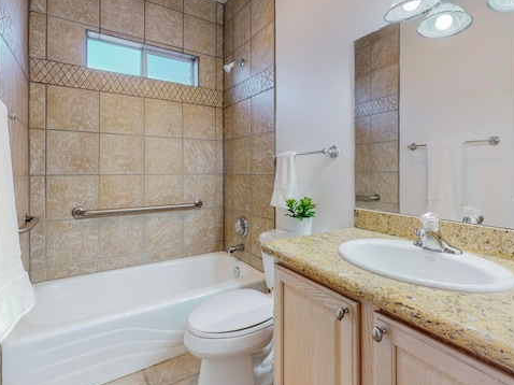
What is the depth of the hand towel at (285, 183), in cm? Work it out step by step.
Edges: (290, 151), (283, 208)
Actual size ≈ 35.1 cm
Apparent size = √((290 − 283)² + (208 − 151)²) = 57 px
Focal length ≈ 270 px
Depth = focal length × actual size ÷ apparent size = 270 × 35.1 ÷ 57 = 166.3 cm
